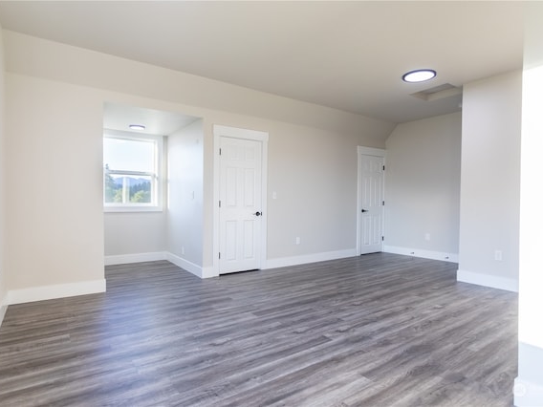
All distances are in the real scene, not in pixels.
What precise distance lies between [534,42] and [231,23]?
89.4 inches

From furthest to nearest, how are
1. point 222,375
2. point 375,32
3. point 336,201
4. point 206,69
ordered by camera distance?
point 336,201
point 206,69
point 375,32
point 222,375

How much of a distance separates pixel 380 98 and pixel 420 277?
9.23 feet

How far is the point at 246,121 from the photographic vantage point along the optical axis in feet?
16.6

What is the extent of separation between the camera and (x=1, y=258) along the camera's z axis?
3165mm

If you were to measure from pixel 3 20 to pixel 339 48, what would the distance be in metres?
3.14

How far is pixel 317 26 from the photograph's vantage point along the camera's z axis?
2914 mm

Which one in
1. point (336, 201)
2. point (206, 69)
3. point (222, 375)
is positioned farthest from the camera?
point (336, 201)

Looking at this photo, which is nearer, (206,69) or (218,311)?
(218,311)

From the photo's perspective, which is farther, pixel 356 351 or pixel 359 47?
pixel 359 47

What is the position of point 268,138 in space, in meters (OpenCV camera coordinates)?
(-0.05, -1.09, 5.31)

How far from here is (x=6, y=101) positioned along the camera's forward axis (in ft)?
11.2

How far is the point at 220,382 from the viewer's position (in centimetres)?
202

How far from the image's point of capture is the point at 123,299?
368 centimetres

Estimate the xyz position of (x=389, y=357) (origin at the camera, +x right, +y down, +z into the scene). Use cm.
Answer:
(87, 114, 234)

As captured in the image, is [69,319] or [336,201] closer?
[69,319]

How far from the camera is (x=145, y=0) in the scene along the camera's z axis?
2574mm

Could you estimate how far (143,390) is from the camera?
1.94 metres

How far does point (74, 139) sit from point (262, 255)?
308 centimetres

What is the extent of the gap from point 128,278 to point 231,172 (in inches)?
84.9

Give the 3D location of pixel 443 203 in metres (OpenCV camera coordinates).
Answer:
(3.26, 0.01, 6.02)

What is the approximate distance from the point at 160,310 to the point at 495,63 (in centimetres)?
467

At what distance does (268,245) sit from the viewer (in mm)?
5361
